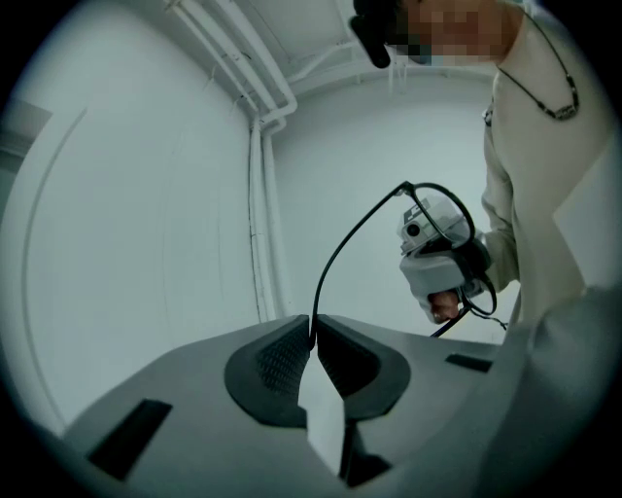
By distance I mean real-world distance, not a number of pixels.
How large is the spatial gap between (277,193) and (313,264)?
0.688 meters

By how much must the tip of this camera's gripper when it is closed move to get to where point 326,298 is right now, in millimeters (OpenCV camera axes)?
(89, 307, 856)

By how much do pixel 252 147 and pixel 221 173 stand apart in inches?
20.40

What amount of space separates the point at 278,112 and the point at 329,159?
72.2 cm

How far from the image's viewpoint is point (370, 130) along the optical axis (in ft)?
3.598

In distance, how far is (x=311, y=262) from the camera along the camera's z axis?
1034 mm

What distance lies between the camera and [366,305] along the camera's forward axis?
885mm

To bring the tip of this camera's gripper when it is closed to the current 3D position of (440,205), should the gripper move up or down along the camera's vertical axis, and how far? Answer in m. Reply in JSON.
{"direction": "up", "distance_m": 0.111}

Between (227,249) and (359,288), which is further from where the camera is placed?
(359,288)

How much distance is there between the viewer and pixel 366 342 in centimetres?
6.5

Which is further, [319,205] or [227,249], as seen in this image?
[319,205]

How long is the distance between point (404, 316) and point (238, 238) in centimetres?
113.7

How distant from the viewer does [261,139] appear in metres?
1.303

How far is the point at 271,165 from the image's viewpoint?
1.232 m

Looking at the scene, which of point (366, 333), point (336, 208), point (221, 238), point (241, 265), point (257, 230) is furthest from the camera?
point (336, 208)

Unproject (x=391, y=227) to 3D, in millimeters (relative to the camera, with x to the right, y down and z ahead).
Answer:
(542, -125, 931)

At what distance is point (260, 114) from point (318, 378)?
2.152 m

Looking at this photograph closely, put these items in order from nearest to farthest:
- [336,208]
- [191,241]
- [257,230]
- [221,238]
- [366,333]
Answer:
[366,333]
[191,241]
[221,238]
[257,230]
[336,208]

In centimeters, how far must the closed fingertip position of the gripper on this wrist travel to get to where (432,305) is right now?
12.8

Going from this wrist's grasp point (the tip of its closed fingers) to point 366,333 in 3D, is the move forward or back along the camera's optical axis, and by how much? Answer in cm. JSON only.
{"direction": "back", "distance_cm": 3.5}

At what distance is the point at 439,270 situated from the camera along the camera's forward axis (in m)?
0.105

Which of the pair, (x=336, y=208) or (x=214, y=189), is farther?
(x=336, y=208)

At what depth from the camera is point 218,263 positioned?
0.627 metres

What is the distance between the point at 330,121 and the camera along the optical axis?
122.9 cm

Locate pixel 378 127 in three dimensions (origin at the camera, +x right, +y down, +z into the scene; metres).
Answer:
(0.619, -1.095, 1.083)

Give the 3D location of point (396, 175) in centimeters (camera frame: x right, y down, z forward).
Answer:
(64.6, -53.7, 97.8)

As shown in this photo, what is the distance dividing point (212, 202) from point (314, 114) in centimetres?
149.9
